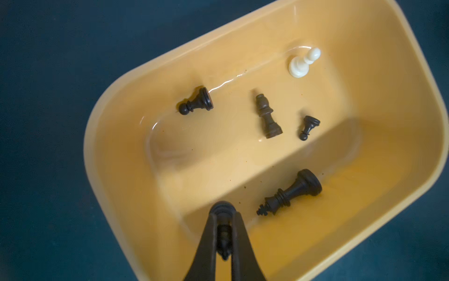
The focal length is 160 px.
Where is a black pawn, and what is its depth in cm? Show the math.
Pixel: (201, 101)
Endpoints: (178, 108), (210, 97)
Size in the image = sqrt((210 - 178)^2 + (108 - 97)^2) = 34 px
True size: about 3.2 cm
Depth = focal length * true size / size in the image = 160 * 3.2 / 34 = 15.1 cm
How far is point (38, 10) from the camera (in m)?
0.14
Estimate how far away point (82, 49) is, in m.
0.15
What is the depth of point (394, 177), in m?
0.13
